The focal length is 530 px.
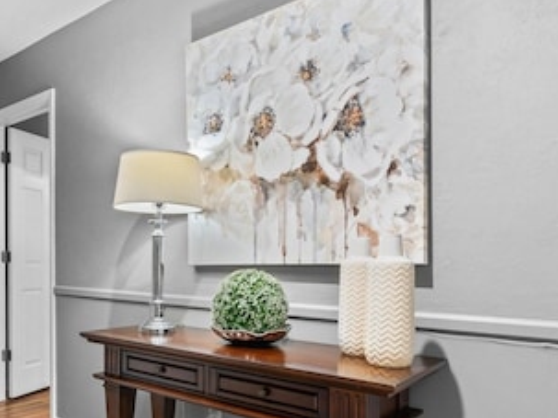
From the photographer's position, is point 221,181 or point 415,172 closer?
point 415,172

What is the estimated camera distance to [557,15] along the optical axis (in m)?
1.66

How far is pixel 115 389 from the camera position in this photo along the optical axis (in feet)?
6.40

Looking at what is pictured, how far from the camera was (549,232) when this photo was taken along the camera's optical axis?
63.2 inches

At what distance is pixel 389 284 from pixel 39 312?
2972 mm

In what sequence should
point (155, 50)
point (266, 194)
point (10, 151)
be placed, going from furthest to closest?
point (10, 151) → point (155, 50) → point (266, 194)

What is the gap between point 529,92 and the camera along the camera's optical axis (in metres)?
1.67

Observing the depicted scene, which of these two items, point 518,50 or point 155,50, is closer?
point 518,50

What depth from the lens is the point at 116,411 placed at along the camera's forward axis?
6.36 ft

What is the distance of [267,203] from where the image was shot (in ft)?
6.77

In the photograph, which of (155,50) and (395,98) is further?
(155,50)

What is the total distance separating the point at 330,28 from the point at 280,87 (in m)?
0.25

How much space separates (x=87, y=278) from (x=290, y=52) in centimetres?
159

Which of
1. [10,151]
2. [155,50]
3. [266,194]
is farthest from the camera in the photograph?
[10,151]

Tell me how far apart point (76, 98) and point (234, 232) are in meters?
1.38

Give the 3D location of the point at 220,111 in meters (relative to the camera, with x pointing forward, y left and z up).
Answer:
(2.22, 0.26, 0.40)

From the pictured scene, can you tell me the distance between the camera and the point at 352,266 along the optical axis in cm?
165

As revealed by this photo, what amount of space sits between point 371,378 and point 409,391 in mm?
424

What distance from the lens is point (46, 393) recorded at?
3578 millimetres

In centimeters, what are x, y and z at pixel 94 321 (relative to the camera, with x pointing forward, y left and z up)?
(269, 100, -61)

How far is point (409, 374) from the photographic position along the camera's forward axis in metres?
1.46

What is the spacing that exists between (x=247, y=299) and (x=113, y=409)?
772mm

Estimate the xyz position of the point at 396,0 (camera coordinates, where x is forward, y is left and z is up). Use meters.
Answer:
(1.86, -0.35, 0.65)
